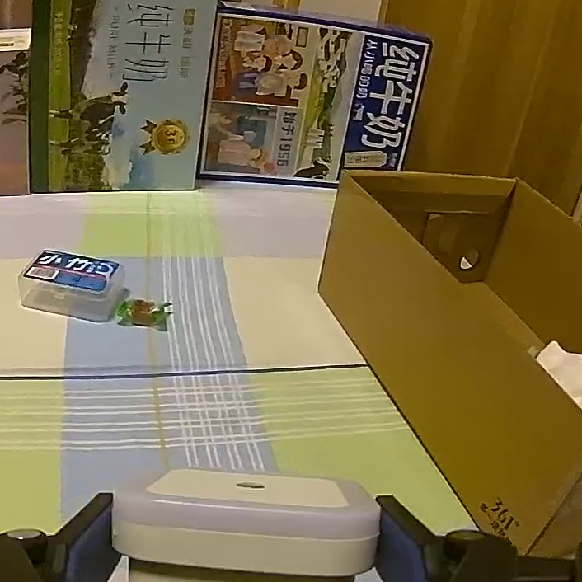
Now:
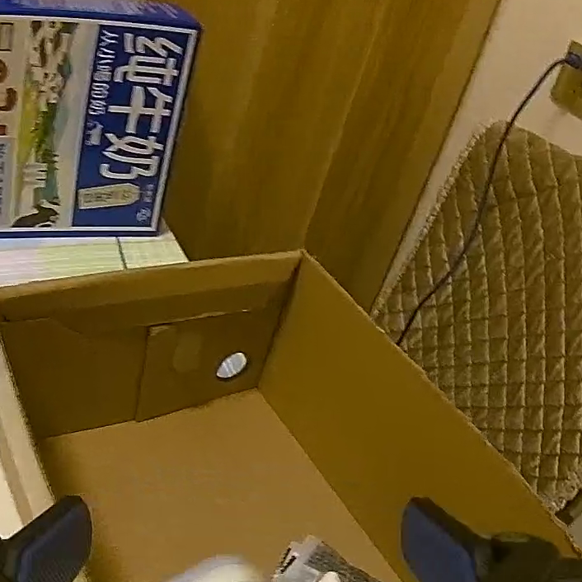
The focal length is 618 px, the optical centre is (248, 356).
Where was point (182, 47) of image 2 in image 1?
[419, 55]
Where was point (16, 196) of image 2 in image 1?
[300, 153]
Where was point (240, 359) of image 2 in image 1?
[474, 255]
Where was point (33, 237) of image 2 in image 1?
[309, 185]
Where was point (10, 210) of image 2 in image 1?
[294, 163]
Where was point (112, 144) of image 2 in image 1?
[370, 121]
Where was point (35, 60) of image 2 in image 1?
[321, 55]
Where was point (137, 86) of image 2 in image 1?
[389, 81]
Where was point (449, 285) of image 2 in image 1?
out of view
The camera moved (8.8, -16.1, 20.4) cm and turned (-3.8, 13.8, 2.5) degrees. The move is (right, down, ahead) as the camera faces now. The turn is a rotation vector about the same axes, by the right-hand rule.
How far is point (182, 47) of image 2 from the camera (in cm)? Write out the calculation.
In image 1: (419, 55)
Lens distortion: too large to triangulate
Depth by eye ≈ 49.1 cm
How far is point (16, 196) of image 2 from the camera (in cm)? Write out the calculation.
In image 1: (300, 153)
Lens distortion: too large to triangulate
Depth by eye ≈ 53.2 cm
